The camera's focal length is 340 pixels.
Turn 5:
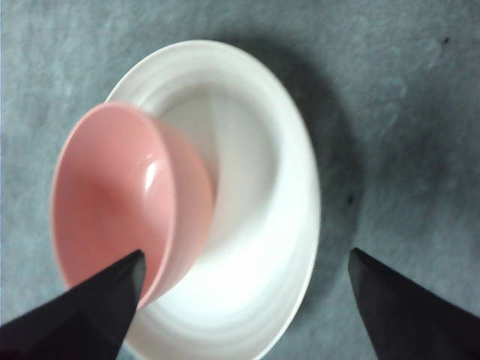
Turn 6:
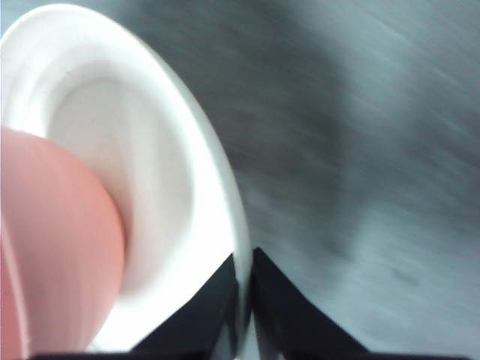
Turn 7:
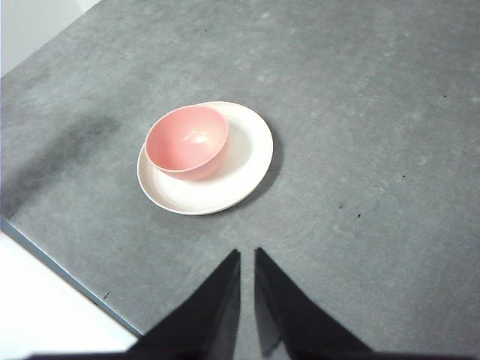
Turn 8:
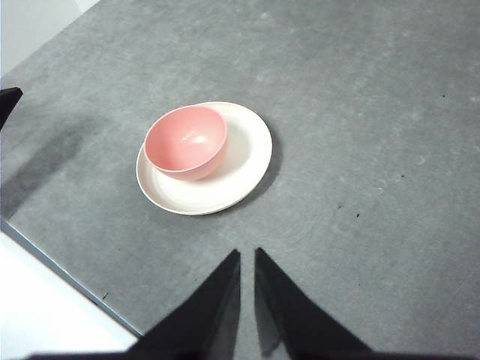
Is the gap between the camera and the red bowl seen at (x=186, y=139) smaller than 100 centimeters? Yes.
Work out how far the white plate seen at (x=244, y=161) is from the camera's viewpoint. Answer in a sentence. The white plate seen at (x=244, y=161) appears at a camera distance of 48.9 centimeters.
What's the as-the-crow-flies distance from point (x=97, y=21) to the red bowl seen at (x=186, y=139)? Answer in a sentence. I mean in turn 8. The real-world distance between point (x=97, y=21) and the red bowl seen at (x=186, y=139) is approximately 47.3 centimeters.
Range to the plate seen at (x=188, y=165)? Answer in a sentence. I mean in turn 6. The camera depth at the plate seen at (x=188, y=165) is 13.4 centimeters.
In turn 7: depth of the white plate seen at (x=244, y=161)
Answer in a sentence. The range from the camera to the white plate seen at (x=244, y=161) is 48.8 centimeters.
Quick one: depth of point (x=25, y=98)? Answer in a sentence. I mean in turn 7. The camera is separated from point (x=25, y=98) by 66.7 centimeters.
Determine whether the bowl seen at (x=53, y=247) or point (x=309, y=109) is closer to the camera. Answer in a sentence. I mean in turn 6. Of the bowl seen at (x=53, y=247) and point (x=309, y=109), the one in front from the camera's view is the bowl seen at (x=53, y=247).
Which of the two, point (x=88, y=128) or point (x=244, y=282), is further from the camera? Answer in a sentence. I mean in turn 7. Measured from the camera, the farther of point (x=88, y=128) and point (x=244, y=282) is point (x=88, y=128).
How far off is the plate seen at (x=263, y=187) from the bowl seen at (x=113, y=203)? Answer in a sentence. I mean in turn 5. Between the bowl seen at (x=113, y=203) and the plate seen at (x=263, y=187), the distance is 12.3 centimeters.
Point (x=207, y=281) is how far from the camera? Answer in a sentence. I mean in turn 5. The z-distance from the camera to point (x=207, y=281) is 22.2 centimeters.
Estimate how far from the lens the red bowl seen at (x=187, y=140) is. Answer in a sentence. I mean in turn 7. Relative to the camera, the red bowl seen at (x=187, y=140) sits at a depth of 51.3 centimeters.
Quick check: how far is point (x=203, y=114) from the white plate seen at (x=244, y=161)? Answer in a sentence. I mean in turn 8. distance from point (x=203, y=114) to the white plate seen at (x=244, y=161) is roughly 8.9 centimeters
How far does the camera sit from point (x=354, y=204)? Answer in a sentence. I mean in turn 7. The image puts point (x=354, y=204) at a depth of 43.1 centimeters.
